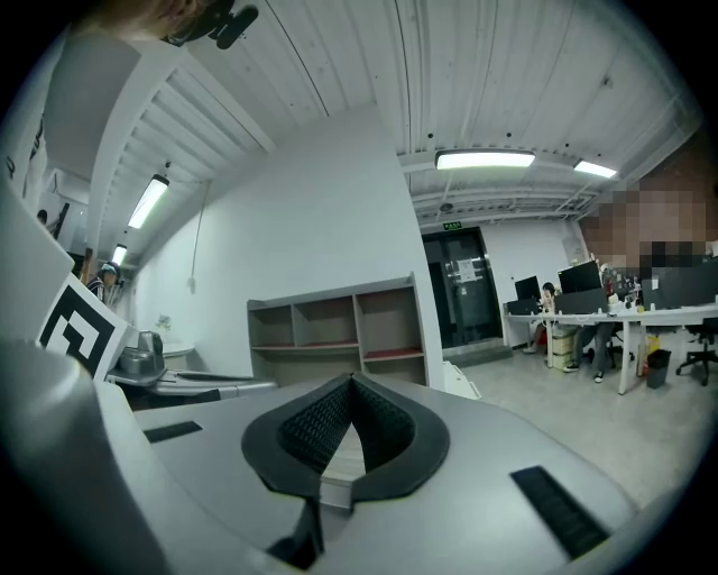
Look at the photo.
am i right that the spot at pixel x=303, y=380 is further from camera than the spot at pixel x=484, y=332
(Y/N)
N
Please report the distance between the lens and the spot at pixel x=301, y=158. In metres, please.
1.02 meters
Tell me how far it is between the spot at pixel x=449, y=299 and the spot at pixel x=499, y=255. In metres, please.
1.36 meters
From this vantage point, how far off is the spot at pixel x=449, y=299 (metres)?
2.97 meters
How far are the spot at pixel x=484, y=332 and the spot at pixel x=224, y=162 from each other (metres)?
4.59 meters
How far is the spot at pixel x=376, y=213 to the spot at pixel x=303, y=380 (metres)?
0.97 meters
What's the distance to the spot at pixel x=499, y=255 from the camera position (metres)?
2.69 meters
